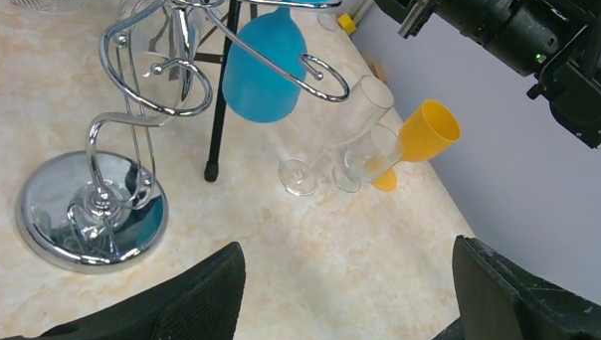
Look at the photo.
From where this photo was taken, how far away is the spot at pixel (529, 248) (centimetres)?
82.3 cm
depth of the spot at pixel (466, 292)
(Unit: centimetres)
13.0 cm
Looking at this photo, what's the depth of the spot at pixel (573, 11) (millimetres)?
304 mm
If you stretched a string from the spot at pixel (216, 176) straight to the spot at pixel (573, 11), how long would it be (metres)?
0.453 m
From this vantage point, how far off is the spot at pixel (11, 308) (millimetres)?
426 mm
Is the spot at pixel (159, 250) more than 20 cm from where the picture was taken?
yes
